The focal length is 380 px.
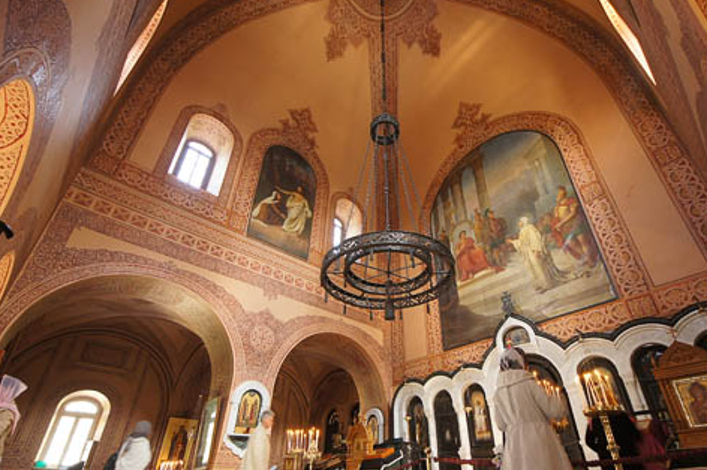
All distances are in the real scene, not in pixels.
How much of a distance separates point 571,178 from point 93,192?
941 centimetres

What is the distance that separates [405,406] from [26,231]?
26.3 ft

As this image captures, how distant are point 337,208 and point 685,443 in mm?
9605

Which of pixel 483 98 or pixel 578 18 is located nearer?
pixel 578 18

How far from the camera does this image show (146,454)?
5301mm

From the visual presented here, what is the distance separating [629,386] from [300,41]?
10697 mm

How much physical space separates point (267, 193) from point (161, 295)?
366 centimetres

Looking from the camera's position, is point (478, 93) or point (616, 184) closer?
point (616, 184)

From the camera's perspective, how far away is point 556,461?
2.06m

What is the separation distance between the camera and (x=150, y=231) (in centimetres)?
755

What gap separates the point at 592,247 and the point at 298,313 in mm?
6557

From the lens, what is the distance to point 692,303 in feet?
18.1

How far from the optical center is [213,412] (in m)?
7.15

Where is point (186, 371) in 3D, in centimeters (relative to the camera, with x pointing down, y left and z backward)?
(462, 543, -1278)

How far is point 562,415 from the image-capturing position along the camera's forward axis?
2184 millimetres

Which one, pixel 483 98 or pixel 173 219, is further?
pixel 483 98

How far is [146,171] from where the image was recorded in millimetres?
8056

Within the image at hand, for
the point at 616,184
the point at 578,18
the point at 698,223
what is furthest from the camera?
the point at 578,18

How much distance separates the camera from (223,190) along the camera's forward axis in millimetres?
9223

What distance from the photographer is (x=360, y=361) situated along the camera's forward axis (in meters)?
10.0

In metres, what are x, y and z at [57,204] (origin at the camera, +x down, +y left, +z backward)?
(-0.42, 4.53, -6.44)

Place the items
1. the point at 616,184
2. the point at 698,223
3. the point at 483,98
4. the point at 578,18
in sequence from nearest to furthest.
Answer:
the point at 698,223, the point at 616,184, the point at 578,18, the point at 483,98

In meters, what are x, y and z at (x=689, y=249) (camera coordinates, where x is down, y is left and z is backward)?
(0.25, -5.77, -5.86)
